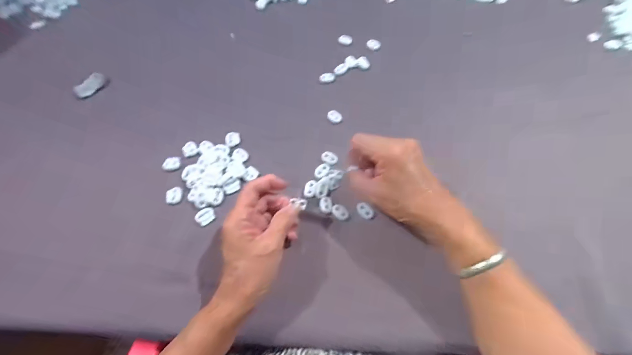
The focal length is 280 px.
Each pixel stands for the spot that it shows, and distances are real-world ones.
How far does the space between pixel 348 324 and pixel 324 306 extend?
0.030 m

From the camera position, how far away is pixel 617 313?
0.433 meters

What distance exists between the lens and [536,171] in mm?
569

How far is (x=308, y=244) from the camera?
32.9 cm

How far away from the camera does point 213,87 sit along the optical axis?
111.5 centimetres

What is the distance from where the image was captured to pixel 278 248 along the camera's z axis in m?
0.266

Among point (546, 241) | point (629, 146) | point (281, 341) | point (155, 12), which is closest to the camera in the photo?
point (281, 341)

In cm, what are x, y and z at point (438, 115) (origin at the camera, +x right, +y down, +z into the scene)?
(29.6, -15.0, 67.1)

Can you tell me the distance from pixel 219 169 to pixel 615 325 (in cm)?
64.4

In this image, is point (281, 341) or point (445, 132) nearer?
point (281, 341)

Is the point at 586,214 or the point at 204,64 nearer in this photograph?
the point at 586,214

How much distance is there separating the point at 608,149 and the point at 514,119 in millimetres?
161

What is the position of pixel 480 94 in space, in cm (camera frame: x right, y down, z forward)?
(37.8, -19.1, 63.3)

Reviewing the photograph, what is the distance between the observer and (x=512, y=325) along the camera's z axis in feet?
0.765

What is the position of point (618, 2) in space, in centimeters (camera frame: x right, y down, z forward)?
(53.5, -31.0, 48.9)

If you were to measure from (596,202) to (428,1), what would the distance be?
1.702ft

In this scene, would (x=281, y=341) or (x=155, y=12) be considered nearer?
(x=281, y=341)

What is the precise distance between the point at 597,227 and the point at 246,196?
604 millimetres

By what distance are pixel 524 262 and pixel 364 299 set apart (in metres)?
0.438

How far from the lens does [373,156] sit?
0.287m

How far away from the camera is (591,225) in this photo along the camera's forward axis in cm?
49.2

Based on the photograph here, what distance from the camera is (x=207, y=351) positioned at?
253mm

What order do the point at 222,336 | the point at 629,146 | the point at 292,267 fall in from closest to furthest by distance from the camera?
1. the point at 222,336
2. the point at 292,267
3. the point at 629,146
